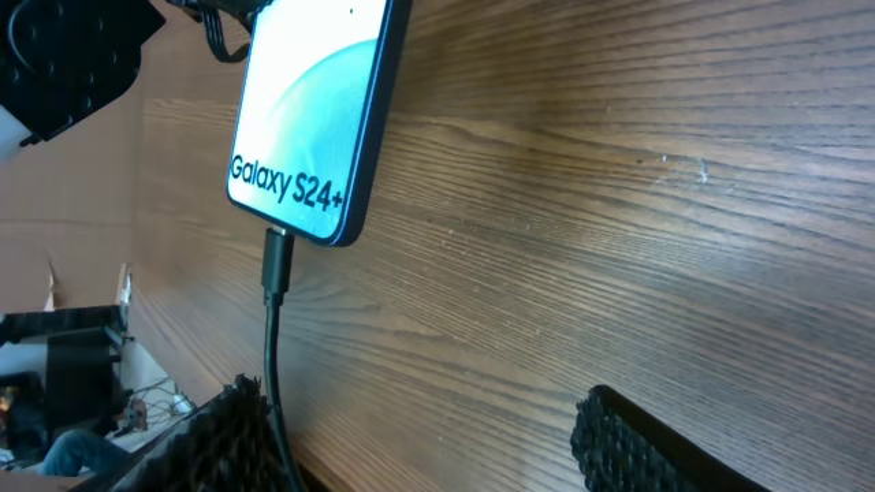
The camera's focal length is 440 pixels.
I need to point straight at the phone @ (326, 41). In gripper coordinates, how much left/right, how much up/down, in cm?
left by 3.2, up by 7.1
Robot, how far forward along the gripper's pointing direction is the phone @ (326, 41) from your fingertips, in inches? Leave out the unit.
2.7
